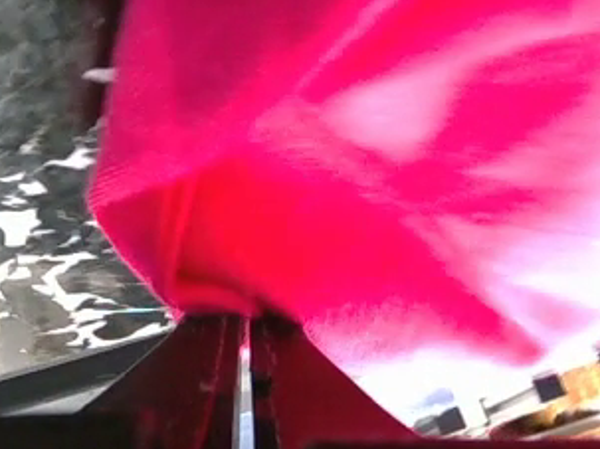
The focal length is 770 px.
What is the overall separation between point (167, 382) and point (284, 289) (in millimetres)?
36

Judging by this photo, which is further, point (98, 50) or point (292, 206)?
point (292, 206)

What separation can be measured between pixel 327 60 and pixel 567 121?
44mm

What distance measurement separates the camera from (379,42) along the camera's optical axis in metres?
0.094

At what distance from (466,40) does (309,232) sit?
39 millimetres

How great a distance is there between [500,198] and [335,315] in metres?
0.034

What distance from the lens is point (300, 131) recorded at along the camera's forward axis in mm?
107

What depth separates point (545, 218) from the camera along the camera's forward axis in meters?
0.139

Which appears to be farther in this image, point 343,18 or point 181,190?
point 181,190

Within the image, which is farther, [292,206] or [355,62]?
[292,206]

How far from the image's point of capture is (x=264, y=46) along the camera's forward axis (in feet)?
0.286

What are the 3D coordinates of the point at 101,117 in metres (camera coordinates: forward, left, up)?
(0.105, 0.027, 0.015)

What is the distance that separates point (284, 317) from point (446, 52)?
4.7cm

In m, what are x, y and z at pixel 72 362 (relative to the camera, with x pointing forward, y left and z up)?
(0.214, 0.064, -0.039)

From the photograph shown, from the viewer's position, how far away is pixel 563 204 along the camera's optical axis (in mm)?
136

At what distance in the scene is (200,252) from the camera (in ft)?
0.380

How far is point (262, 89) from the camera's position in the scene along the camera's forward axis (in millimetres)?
93

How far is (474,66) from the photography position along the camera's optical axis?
10.3 cm

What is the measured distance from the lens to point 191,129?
0.318ft

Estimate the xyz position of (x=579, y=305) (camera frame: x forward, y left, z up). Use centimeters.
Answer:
(16.5, -5.8, -1.7)
